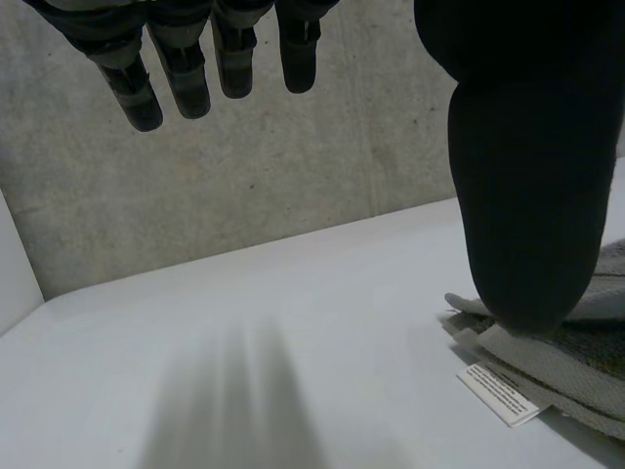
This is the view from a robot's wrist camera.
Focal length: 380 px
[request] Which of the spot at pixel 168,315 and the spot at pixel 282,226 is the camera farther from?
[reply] The spot at pixel 282,226
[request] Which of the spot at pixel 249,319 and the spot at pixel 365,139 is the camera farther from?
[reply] The spot at pixel 365,139
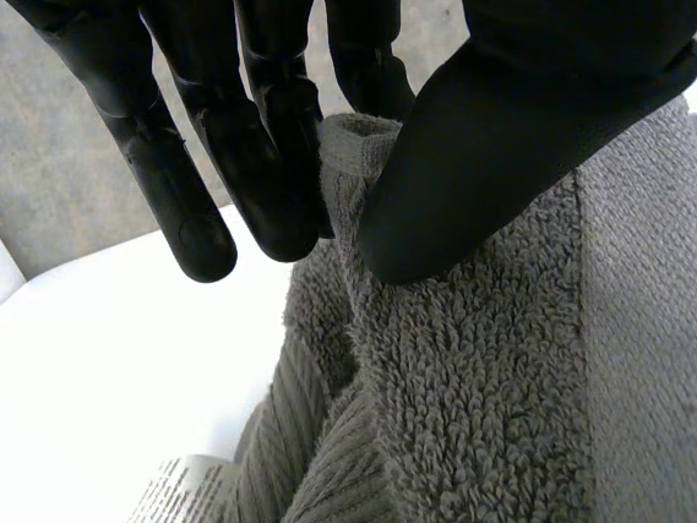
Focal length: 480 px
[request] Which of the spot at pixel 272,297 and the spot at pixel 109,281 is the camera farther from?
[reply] The spot at pixel 109,281
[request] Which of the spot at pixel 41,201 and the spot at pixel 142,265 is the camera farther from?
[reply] The spot at pixel 41,201
